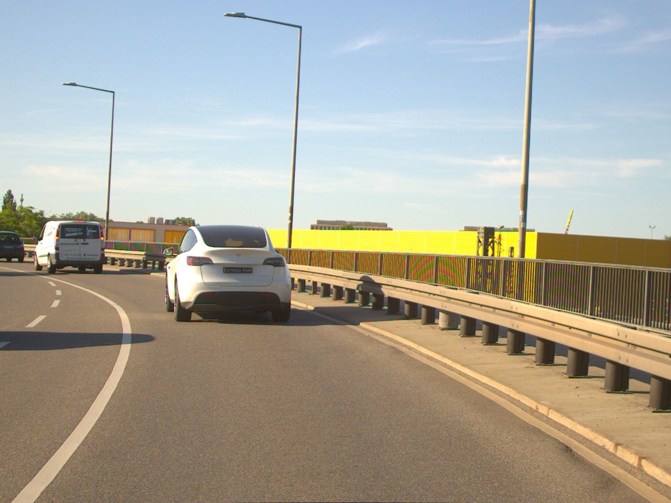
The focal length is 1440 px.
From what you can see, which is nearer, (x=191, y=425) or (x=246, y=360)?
(x=191, y=425)

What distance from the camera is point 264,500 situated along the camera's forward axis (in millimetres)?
7966

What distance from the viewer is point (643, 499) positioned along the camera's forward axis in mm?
8241

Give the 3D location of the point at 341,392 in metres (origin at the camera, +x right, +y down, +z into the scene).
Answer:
(0.05, 1.30, 13.37)

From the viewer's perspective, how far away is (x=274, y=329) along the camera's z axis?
20711 mm

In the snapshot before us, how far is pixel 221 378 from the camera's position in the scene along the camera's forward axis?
46.9 ft

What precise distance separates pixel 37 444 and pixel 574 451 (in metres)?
3.69

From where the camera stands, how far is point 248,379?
47.3 ft

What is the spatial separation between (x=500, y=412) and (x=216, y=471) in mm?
3715

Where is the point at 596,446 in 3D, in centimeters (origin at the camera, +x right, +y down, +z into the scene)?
(185, 138, 1022)

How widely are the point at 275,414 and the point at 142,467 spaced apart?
267 cm

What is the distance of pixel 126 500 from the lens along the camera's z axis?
7982 mm

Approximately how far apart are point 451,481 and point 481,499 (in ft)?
2.01

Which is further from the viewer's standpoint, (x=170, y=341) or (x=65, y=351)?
(x=170, y=341)

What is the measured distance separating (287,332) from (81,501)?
501 inches

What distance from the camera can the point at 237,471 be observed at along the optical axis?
8932mm

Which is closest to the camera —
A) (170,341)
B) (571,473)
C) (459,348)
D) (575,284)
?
(571,473)

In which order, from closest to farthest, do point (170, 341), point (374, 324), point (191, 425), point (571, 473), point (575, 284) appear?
point (571, 473)
point (191, 425)
point (170, 341)
point (374, 324)
point (575, 284)

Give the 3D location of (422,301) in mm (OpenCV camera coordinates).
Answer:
(1409, 803, 23365)

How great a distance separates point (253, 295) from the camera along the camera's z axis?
22853 mm

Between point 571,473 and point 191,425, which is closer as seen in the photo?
point 571,473

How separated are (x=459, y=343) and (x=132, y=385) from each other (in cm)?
558

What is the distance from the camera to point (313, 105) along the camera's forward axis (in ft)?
159
